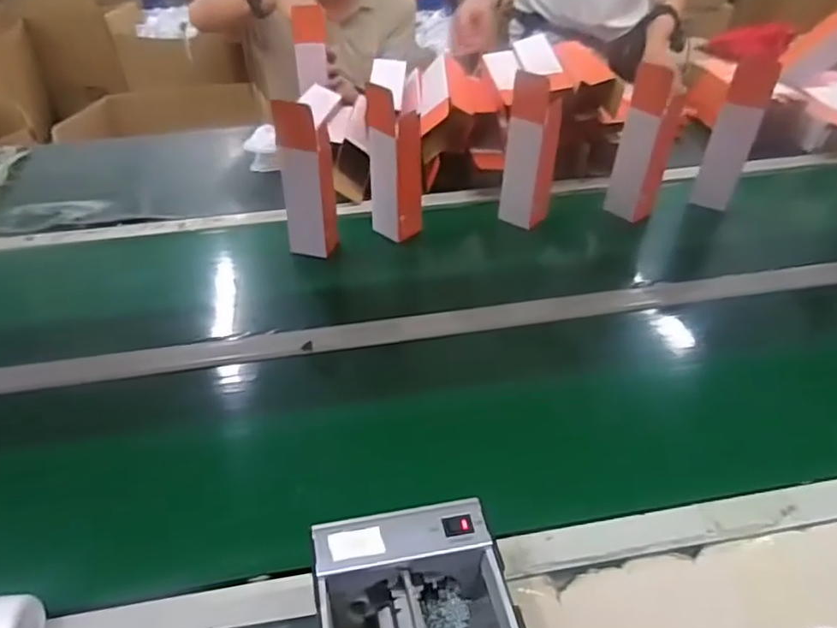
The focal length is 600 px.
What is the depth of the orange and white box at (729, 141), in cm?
95.0
